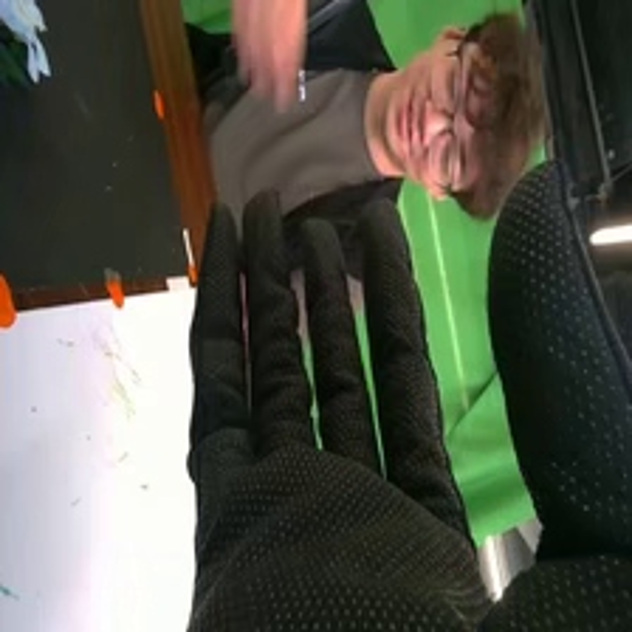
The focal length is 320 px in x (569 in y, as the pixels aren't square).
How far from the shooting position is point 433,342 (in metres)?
1.346

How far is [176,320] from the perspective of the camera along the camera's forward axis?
318 mm

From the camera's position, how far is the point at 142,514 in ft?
0.759

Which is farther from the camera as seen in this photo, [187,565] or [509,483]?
[509,483]

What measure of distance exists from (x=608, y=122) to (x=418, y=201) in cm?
170.2

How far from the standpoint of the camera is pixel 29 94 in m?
0.206

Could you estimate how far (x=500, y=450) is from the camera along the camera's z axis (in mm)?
1326

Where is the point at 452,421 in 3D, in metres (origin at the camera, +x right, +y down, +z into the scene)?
(0.558, 0.254, 1.327)

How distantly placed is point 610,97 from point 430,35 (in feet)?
5.180

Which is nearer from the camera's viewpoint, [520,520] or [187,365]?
[187,365]

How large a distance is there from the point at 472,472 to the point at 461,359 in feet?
0.907

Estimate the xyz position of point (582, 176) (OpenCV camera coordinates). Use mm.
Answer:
(1940, -570, 2325)

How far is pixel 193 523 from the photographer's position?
0.284m

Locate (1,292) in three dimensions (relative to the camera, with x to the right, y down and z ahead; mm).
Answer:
(-168, -7, 168)

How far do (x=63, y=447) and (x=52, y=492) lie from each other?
0.016 m

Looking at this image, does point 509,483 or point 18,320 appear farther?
point 509,483

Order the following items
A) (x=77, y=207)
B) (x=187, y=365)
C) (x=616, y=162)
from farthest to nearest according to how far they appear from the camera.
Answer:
(x=616, y=162) → (x=187, y=365) → (x=77, y=207)

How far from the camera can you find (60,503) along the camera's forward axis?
0.177 metres

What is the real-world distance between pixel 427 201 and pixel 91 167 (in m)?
1.301

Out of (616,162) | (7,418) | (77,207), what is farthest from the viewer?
(616,162)

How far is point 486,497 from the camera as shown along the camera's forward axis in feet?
4.419

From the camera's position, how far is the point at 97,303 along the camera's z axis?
227 millimetres

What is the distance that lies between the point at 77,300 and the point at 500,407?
1.453 meters
